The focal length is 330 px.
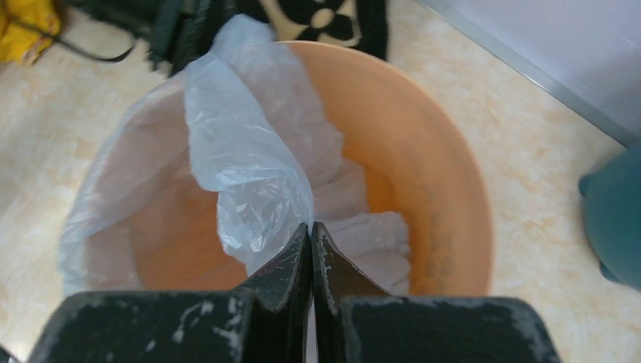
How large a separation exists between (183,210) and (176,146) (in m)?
0.05

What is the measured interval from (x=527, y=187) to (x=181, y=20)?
455mm

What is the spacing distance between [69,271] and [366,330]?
0.667 feet

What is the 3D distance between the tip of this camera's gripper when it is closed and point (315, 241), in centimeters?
3.1

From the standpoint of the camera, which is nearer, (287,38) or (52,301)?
(287,38)

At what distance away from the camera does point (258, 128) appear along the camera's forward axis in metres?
0.17

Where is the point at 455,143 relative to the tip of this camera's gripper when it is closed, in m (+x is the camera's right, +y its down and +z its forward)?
(0.088, -0.046, 0.054)

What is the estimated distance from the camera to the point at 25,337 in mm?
399

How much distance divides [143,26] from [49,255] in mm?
351

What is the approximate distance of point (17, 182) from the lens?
426 millimetres

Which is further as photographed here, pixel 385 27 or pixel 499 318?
pixel 385 27

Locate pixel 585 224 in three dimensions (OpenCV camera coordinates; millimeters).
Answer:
(358, 56, 437)

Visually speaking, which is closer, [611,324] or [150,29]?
[150,29]

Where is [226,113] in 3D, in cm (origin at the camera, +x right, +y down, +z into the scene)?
(-5.0, -3.8, 17.4)

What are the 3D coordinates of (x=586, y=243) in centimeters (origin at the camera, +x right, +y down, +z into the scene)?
(35.8, 8.0, 43.5)

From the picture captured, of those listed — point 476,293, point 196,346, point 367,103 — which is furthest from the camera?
point 367,103

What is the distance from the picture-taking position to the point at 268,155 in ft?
0.53

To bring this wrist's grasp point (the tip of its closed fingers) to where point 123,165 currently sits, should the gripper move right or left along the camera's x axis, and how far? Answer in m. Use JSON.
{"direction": "left", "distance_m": 0.114}

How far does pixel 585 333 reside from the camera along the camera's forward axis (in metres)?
0.42

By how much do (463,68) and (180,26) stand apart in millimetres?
391

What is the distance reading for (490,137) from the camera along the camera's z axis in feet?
1.49

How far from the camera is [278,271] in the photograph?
3.51 inches

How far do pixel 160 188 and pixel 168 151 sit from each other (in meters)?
0.03

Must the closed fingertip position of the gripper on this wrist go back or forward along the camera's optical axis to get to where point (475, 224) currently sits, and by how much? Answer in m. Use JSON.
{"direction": "forward", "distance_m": 0.056}

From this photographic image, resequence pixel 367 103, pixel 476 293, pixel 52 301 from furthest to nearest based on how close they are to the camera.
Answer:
pixel 52 301 > pixel 367 103 > pixel 476 293

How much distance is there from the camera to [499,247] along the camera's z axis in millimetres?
432

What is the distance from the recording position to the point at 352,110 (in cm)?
26.8
